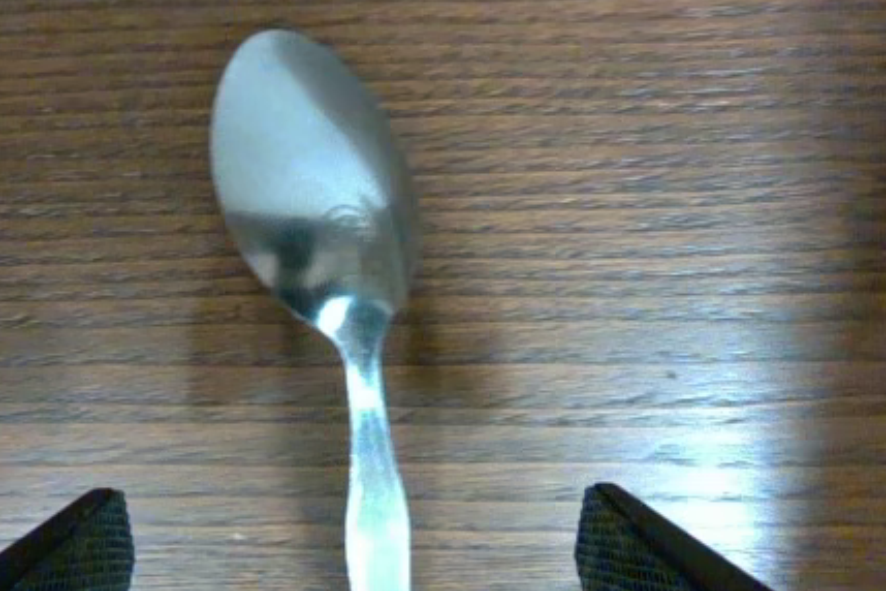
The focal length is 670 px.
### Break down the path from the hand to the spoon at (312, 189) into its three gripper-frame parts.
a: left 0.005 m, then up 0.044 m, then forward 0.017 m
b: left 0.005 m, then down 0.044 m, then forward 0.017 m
a

